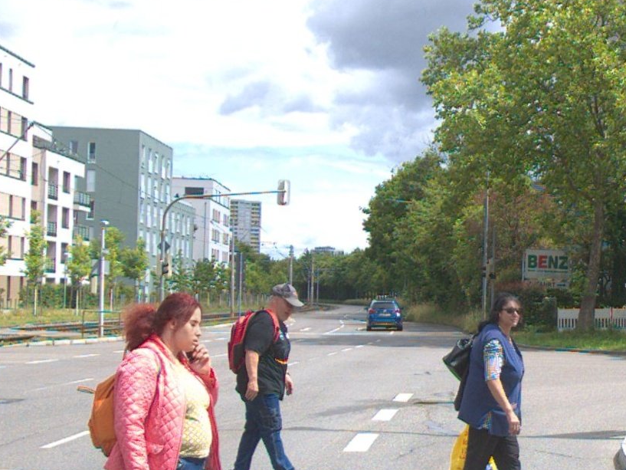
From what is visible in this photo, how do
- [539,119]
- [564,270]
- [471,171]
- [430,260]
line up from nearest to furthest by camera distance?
[539,119] → [471,171] → [564,270] → [430,260]

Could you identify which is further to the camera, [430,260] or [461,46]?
[430,260]

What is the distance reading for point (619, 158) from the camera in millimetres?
39283

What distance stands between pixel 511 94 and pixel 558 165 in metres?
7.29

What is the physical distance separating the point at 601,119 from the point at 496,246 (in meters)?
8.85

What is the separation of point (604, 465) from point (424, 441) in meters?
2.42

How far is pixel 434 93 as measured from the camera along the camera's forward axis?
42450 millimetres

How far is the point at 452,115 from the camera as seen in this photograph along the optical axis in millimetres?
46067

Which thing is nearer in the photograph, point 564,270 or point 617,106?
point 617,106

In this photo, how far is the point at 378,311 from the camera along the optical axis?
2311 inches

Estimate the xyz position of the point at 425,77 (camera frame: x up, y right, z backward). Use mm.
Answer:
(5378, 4060, -44633)

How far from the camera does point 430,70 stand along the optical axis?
4429 centimetres

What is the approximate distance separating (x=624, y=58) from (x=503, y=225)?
43.3ft

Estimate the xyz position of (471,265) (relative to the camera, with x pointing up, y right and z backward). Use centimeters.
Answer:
(-136, 752, -5852)

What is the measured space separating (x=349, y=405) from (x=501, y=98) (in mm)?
25760

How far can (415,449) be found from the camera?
41.7 ft

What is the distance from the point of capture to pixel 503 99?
44.2 metres

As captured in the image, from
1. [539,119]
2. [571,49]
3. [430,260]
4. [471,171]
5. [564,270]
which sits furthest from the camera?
[430,260]

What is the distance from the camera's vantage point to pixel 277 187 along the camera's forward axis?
5372cm

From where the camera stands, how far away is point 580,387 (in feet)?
71.8

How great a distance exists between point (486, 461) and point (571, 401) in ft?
34.0

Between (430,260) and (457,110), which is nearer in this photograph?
(457,110)

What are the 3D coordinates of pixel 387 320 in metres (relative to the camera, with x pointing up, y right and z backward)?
(-3.81, 3.50, -58.55)
